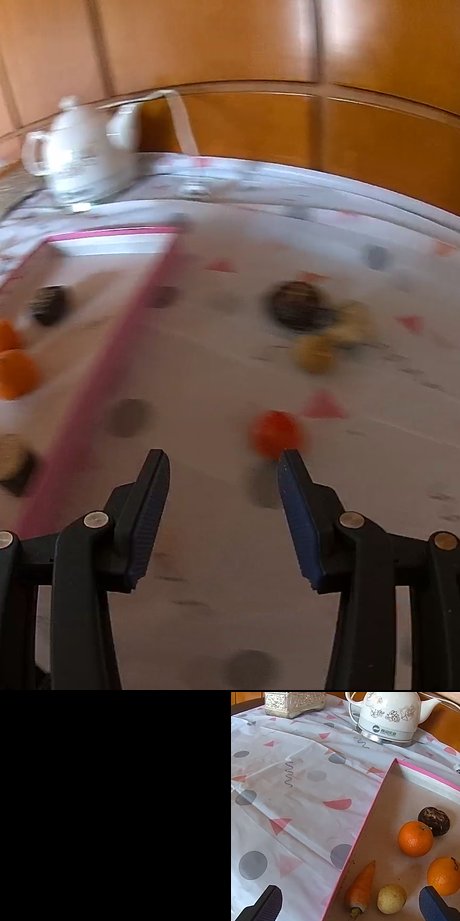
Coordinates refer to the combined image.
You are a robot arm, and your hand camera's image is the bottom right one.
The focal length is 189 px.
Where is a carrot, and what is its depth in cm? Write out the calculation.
Pixel: (361, 887)
Edge pixels: (349, 887), (371, 891)
Apparent size = √((371 - 349)² + (891 - 887)²) = 22 px
Actual size ≈ 1.9 cm
Depth = focal length · actual size / apparent size = 189 · 1.9 / 22 = 16.3 cm
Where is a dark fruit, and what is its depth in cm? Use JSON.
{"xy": [434, 817], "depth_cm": 22.6}
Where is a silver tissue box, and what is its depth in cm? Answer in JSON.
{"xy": [295, 698], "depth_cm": 40.8}
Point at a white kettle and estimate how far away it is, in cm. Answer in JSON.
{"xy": [388, 710], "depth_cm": 35.1}
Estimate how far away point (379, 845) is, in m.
0.21
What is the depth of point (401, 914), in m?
0.16
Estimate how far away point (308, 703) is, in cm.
46.0
